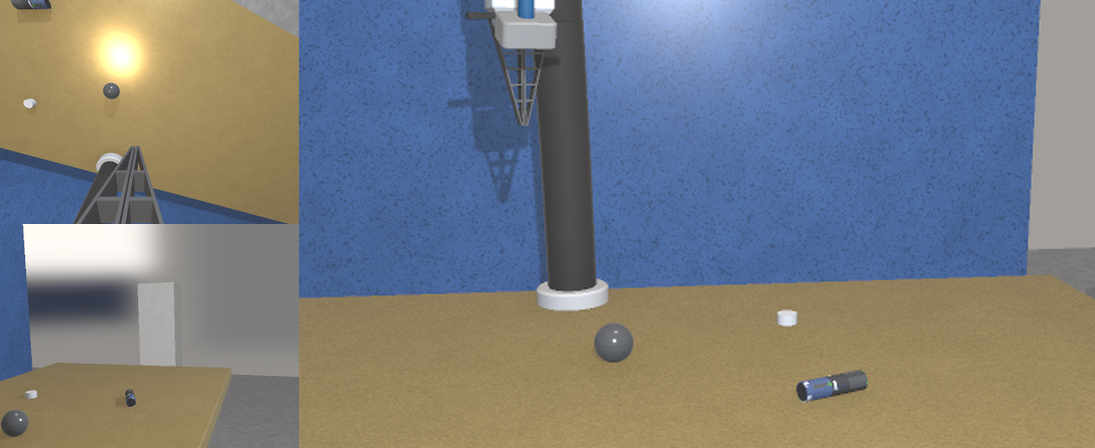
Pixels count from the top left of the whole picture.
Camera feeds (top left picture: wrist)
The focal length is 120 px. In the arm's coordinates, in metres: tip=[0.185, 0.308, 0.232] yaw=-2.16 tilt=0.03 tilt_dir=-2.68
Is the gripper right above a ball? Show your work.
Ball: at (111, 91)
Where the gripper would land: (143, 93)
Error right in the picture ≈ -0.072 m
Error up in the picture ≈ 0.014 m
Picture right, in the arm's axes = (cos(yaw), sin(yaw)) = (cos(-2.16), sin(-2.16)) = (-0.556, -0.831)
Picture up, in the arm's axes = (-sin(yaw), cos(yaw)) = (0.831, -0.556)
Move = error right × picture right + error up × picture up = -0.072 × (-0.556, -0.831) + 0.014 × (0.831, -0.556) = (0.052, 0.052) m
Goal = tip + move = (0.185, 0.308) + (0.052, 0.052) = (0.237, 0.360) m
Distance to move = √(0.052² + 0.052²) = 0.074 m
Lined up (within 0.02 m)? 0.074 ≥ 0.02, so no
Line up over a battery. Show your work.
Battery: at (31, 4)
Where the gripper would land: (143, 93)
Error right in the picture ≈ -0.219 m
Error up in the picture ≈ 0.183 m
Picture right, in the arm's axes = (cos(yaw), sin(yaw)) = (cos(-2.16), sin(-2.16)) = (-0.556, -0.831)
Picture up, in the arm's axes = (-sin(yaw), cos(yaw)) = (0.831, -0.556)
Move = error right × picture right + error up × picture up = -0.219 × (-0.556, -0.831) + 0.183 × (0.831, -0.556) = (0.274, 0.080) m
Goal = tip + move = (0.185, 0.308) + (0.274, 0.080) = (0.459, 0.388) m
Distance to move = √(0.274² + 0.080²) = 0.285 m
Lined up before moving (within 0.02 m)? 0.285 ≥ 0.02, so no
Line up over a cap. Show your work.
Cap: at (30, 103)
Where the gripper would land: (143, 93)
Error right in the picture ≈ -0.291 m
Error up in the picture ≈ -0.021 m
Picture right, in the arm's axes = (cos(yaw), sin(yaw)) = (cos(-2.16), sin(-2.16)) = (-0.556, -0.831)
Picture up, in the arm's axes = (-sin(yaw), cos(yaw)) = (0.831, -0.556)
Move = error right × picture right + error up × picture up = -0.291 × (-0.556, -0.831) + (-0.021) × (0.831, -0.556) = (0.144, 0.253) m
Goal = tip + move = (0.185, 0.308) + (0.144, 0.253) = (0.329, 0.561) m
Distance to move = √(0.144² + 0.253²) = 0.291 m
Lined up before moving (within 0.02 m)? 0.291 ≥ 0.02, so no
